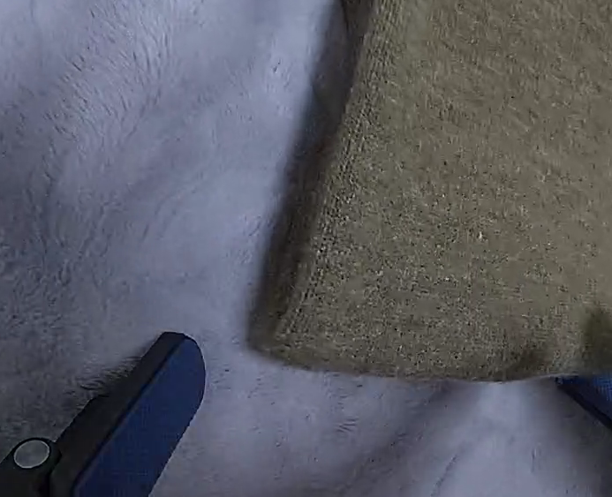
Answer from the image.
(1) Quick one: depth of pixel (566,19) in centimetres?
Solution: Approximately 14.3 cm
(2) Quick one: depth of pixel (93,177) in centimetres?
Solution: Approximately 10.1 cm
(3) Quick one: depth of pixel (60,14) in centimetres?
Solution: Approximately 9.3 cm
(4) Quick one: depth of pixel (345,474) in centimetres?
Solution: Approximately 13.8 cm
(5) Quick one: depth of pixel (523,376) in centimetres?
Solution: Approximately 14.9 cm
